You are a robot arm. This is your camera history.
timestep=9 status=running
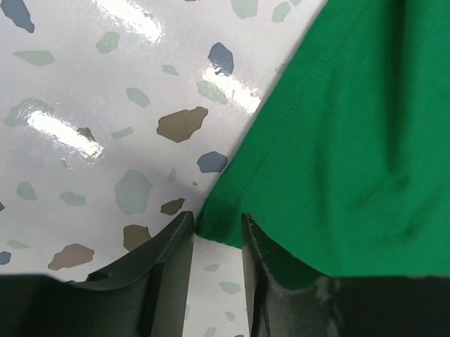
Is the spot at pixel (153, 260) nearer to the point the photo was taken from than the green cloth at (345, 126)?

Yes

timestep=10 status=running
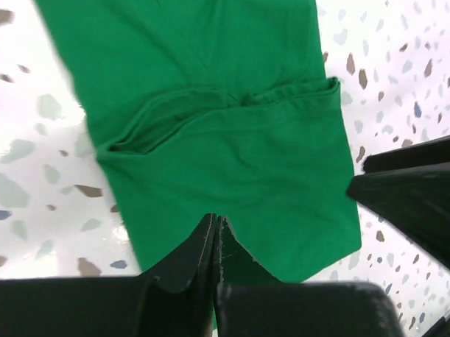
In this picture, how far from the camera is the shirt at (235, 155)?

Somewhere near 0.246 m.

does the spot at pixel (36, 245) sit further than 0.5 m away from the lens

No

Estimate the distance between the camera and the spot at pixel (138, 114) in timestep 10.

It's about 0.210 m away.

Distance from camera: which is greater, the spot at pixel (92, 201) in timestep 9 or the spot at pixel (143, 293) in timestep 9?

The spot at pixel (92, 201) in timestep 9 is more distant.

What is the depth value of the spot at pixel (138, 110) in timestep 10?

0.210 m from the camera.

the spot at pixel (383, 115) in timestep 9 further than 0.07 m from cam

Yes

